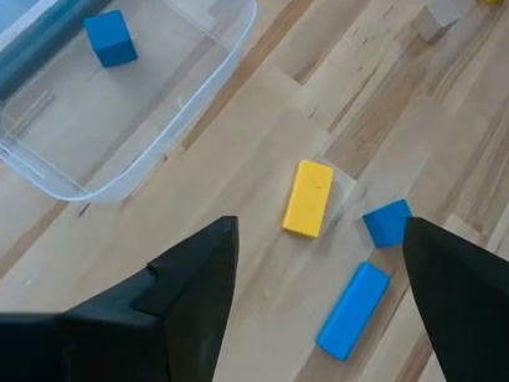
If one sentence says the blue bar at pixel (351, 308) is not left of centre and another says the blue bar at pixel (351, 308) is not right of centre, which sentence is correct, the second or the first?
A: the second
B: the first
B
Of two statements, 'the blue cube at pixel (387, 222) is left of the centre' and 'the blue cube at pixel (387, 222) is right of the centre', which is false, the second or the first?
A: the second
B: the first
B
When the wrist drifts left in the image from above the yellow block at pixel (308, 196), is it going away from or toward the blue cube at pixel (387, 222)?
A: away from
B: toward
A
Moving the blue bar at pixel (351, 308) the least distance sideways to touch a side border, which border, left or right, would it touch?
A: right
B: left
A
